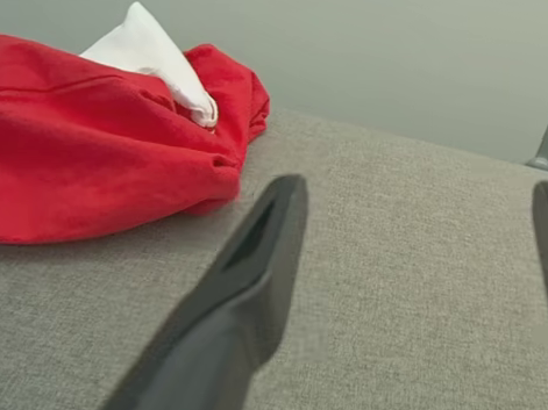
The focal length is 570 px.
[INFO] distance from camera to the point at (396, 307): 11.3 inches.
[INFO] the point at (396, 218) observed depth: 13.7 inches.
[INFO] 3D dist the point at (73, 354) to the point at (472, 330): 7.1 inches.
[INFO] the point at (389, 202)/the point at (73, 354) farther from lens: The point at (389, 202).
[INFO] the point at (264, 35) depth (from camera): 27.0 inches.
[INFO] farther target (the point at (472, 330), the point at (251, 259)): The point at (472, 330).
